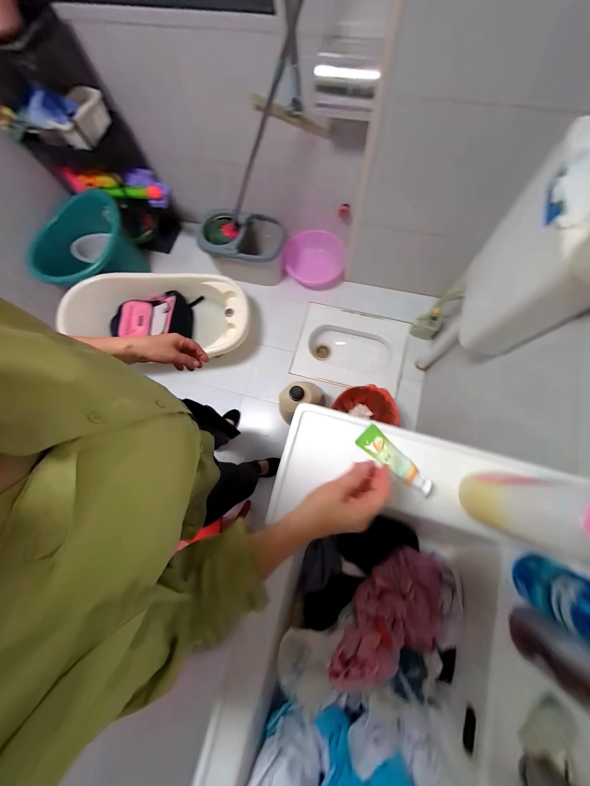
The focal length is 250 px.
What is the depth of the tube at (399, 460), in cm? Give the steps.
Opposite edges: (362, 432), (431, 492)
Physical span ≈ 14.9 cm
Span in the image = √((431 - 362)² + (492 - 432)²) = 91 px
Distance = focal length × physical span / span in the image = 250 × 14.9 / 91 = 40.9 cm
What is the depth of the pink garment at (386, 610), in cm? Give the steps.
Opposite edges: (407, 547), (354, 689)
Physical span ≈ 24.2 cm
Span in the image = √((407 - 354)² + (689 - 547)²) = 152 px
Distance = focal length × physical span / span in the image = 250 × 24.2 / 152 = 39.8 cm
